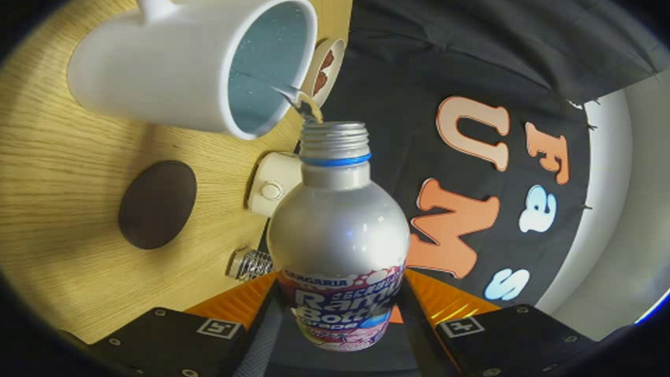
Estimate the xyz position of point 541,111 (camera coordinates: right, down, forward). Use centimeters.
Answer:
(79.7, -33.4, 70.7)

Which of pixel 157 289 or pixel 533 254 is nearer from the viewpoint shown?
pixel 157 289

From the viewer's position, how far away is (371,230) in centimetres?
9.9

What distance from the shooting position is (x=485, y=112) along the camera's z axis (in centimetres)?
72.5

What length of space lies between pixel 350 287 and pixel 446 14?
94.6cm

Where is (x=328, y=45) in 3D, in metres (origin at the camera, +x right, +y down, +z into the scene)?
(-0.012, -0.311, 0.420)

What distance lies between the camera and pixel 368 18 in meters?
0.68

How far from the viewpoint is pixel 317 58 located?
1.365 feet

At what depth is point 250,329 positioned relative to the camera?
0.08m

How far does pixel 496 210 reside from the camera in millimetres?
741

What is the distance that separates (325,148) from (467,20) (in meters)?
0.93

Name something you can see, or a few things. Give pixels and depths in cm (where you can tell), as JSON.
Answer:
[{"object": "cup", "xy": [194, 65]}, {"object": "bottle", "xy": [339, 234], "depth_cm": 9.6}, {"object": "coaster", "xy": [157, 204], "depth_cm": 18.1}]

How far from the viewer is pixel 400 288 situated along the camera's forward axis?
12.9cm

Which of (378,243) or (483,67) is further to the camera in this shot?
(483,67)

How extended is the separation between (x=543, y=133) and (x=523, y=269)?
1.957ft

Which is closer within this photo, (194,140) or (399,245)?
(399,245)

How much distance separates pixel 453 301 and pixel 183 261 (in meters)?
0.30

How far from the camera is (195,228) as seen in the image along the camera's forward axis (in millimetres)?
283
